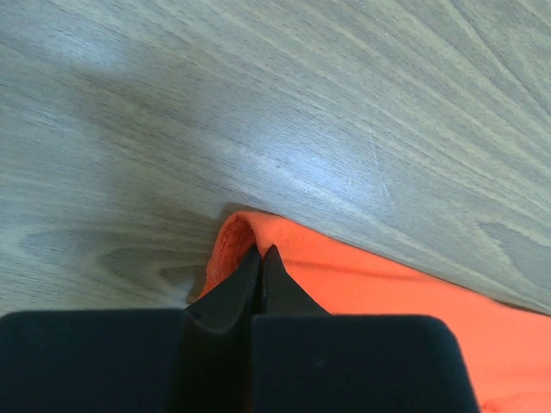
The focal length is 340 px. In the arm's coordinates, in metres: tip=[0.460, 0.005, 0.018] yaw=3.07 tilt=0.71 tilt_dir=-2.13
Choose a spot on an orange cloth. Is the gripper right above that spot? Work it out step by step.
Orange cloth: at (504, 340)
Where the gripper would land: (261, 244)
Offset right in the picture ≈ 0.189 m
Offset up in the picture ≈ -0.107 m
Picture right, in the arm's axes = (cos(yaw), sin(yaw)) = (cos(3.07), sin(3.07)) = (-0.997, 0.072)
Picture up, in the arm's axes = (-sin(yaw), cos(yaw)) = (-0.072, -0.997)
Move = offset right * picture right + offset up * picture up = 0.189 * (-0.997, 0.072) + (-0.107) * (-0.072, -0.997) = (-0.181, 0.120) m
Goal = tip + move = (0.460, 0.005) + (-0.181, 0.120) = (0.279, 0.125) m
Distance to move = sqrt((-0.181)^2 + 0.120^2) = 0.217 m
Lined up (within 0.02 m)? 0.217 >= 0.02, so no
